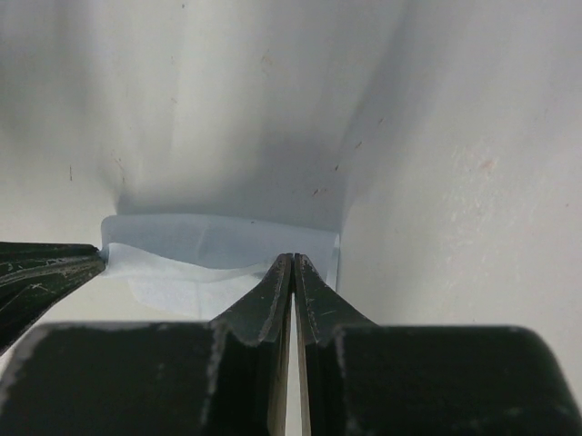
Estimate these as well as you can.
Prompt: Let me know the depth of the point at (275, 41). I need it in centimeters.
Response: About 15.7 centimeters from the camera.

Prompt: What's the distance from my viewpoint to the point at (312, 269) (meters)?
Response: Roughly 0.123 meters from the viewpoint.

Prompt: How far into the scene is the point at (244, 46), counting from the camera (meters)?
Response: 0.162 meters.

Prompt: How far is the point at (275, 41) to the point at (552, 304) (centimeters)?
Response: Approximately 17.2 centimeters.

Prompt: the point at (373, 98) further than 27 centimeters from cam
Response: No.

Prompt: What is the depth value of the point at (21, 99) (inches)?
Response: Maybe 8.3 inches.

